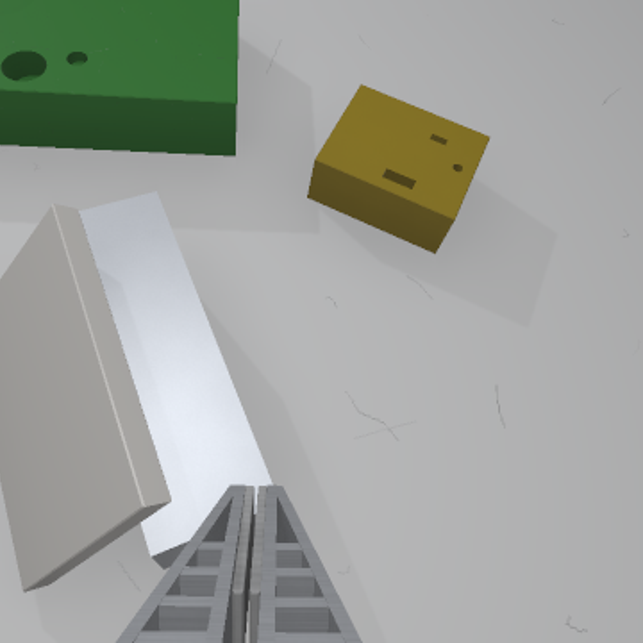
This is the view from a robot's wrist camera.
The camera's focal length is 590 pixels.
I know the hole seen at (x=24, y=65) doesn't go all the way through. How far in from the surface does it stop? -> Approximately 14 millimetres
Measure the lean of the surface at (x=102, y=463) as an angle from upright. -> Approximately 39 deg
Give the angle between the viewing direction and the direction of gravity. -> Approximately 29 deg
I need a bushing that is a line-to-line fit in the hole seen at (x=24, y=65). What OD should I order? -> Approximately 20 millimetres
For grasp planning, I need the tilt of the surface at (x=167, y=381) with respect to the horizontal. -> Approximately 0 deg
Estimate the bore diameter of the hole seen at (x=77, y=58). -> Approximately 10 millimetres
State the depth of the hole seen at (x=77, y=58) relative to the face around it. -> Approximately 6 millimetres
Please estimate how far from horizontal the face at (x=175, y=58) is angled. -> Approximately 0 deg
